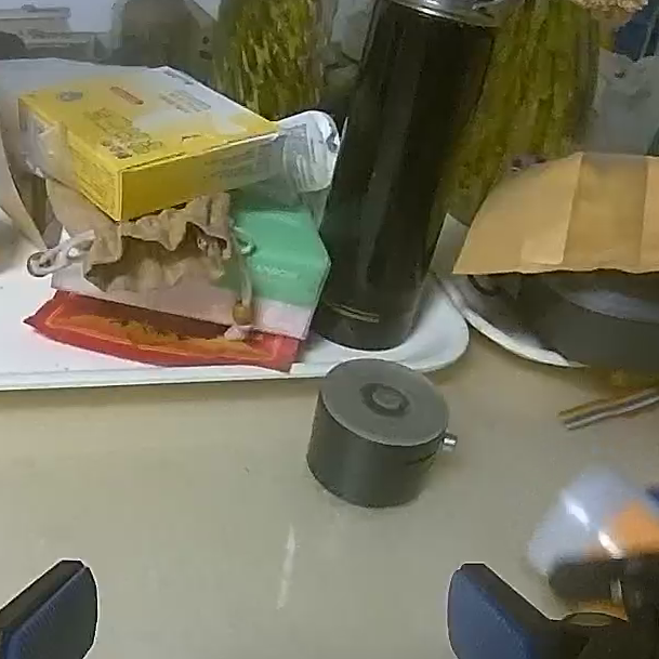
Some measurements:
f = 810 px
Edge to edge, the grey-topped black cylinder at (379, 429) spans 5.6 centimeters.
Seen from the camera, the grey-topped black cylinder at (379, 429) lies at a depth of 33.7 centimeters.
